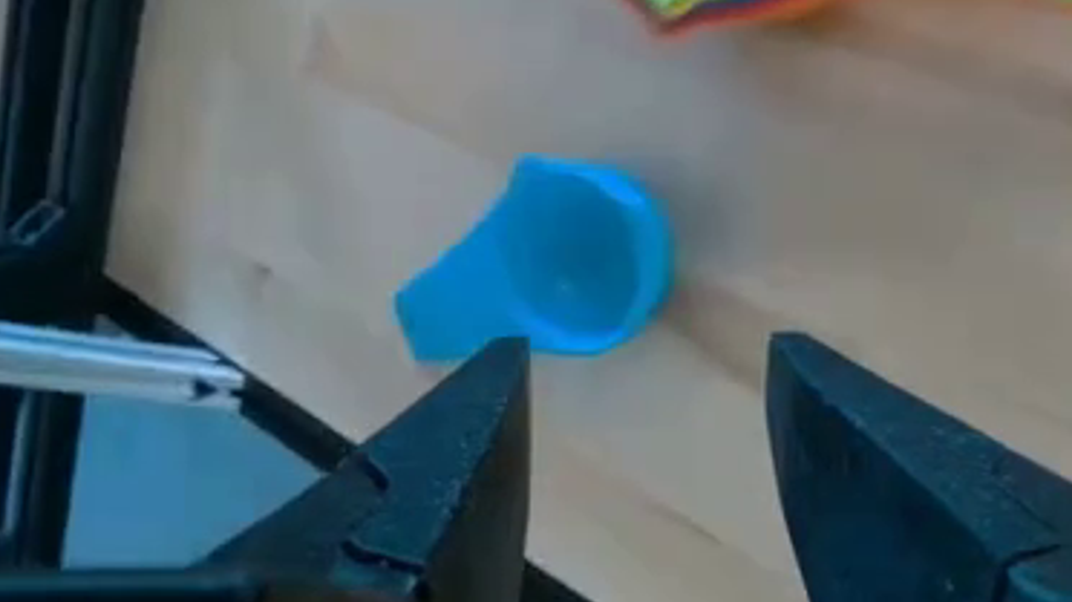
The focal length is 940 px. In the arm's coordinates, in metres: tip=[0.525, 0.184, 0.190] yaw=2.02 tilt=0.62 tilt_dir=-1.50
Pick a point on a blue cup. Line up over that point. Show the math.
Blue cup: pixel (546, 269)
Where the gripper would land: (976, 201)
Offset right in the picture ≈ -0.127 m
Offset up in the picture ≈ -0.029 m
Picture right, in the arm's axes = (cos(yaw), sin(yaw)) = (cos(2.02), sin(2.02)) = (-0.434, 0.901)
Picture up, in the arm's axes = (-sin(yaw), cos(yaw)) = (-0.901, -0.434)
Move = offset right × picture right + offset up × picture up = -0.127 × (-0.434, 0.901) + (-0.029) × (-0.901, -0.434) = (0.081, -0.102) m
New position = tip + move = (0.525, 0.184) + (0.081, -0.102) = (0.606, 0.082) m
Length of the move = √(0.081² + (-0.102)²) = 0.130 m
Lined up before moving (within 0.02 m)? 0.130 ≥ 0.02, so no
